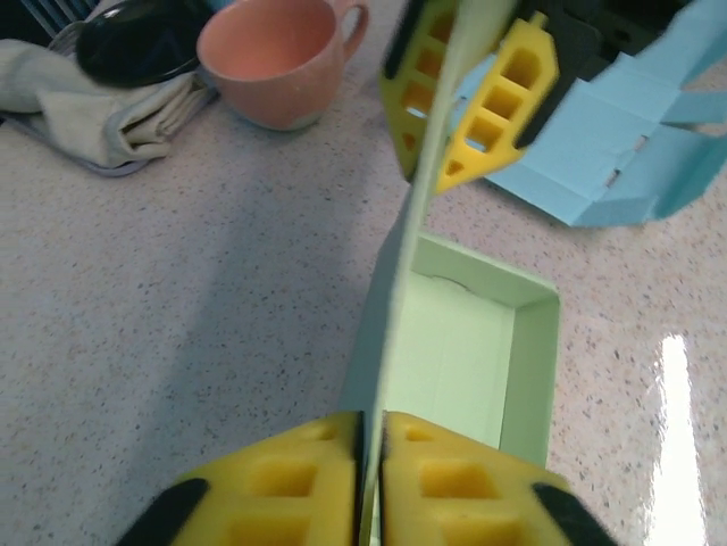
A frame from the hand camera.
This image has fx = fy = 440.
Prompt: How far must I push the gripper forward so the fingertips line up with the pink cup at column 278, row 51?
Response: 38 centimetres

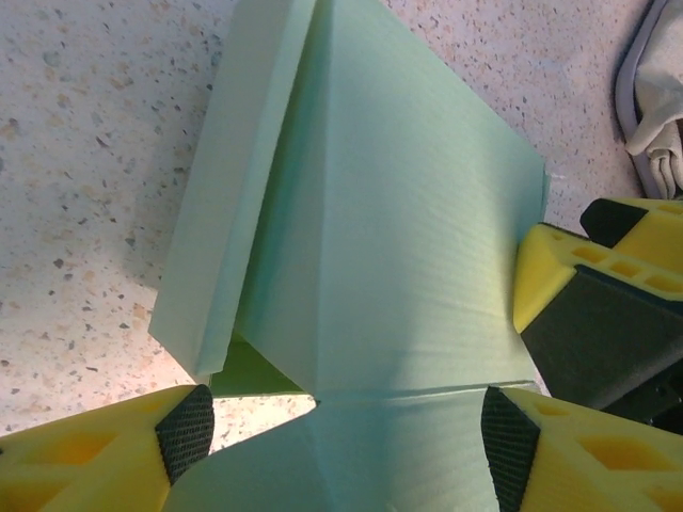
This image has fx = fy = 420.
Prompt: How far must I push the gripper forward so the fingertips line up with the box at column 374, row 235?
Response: 3 centimetres

